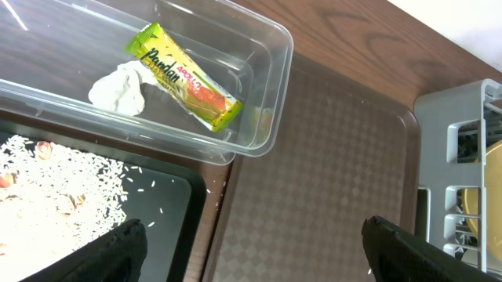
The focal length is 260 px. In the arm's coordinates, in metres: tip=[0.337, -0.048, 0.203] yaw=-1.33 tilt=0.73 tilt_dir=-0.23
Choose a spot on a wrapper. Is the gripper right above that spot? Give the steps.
Wrapper: pixel (184, 76)
Where the gripper would land: (181, 201)
Error right in the image ~ -0.008 m
Error up in the image ~ 0.140 m
Image right, in the arm's axes = (cos(yaw), sin(yaw)) = (cos(-1.33), sin(-1.33)) = (0.238, -0.971)
Image up, in the arm's axes = (-sin(yaw), cos(yaw)) = (0.971, 0.238)
Move = error right * image right + error up * image up = -0.008 * (0.238, -0.971) + 0.140 * (0.971, 0.238) = (0.134, 0.041) m
Target = tip + move = (0.337, -0.048) + (0.134, 0.041) = (0.471, -0.007) m
Distance to move = sqrt(0.134**2 + 0.041**2) = 0.140 m
Lined up (within 0.02 m)? 0.140 >= 0.02, so no
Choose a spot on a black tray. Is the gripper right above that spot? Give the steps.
Black tray: pixel (169, 211)
Where the gripper would land: (181, 201)
Error right in the image ~ -0.013 m
Error up in the image ~ -0.010 m
Image right, in the arm's axes = (cos(yaw), sin(yaw)) = (cos(-1.33), sin(-1.33)) = (0.238, -0.971)
Image up, in the arm's axes = (-sin(yaw), cos(yaw)) = (0.971, 0.238)
Move = error right * image right + error up * image up = -0.013 * (0.238, -0.971) + (-0.010) * (0.971, 0.238) = (-0.013, 0.010) m
Target = tip + move = (0.337, -0.048) + (-0.013, 0.010) = (0.324, -0.038) m
Distance to move = sqrt((-0.013)**2 + 0.010**2) = 0.016 m
Lined up (within 0.02 m)? 0.016 < 0.02, so yes
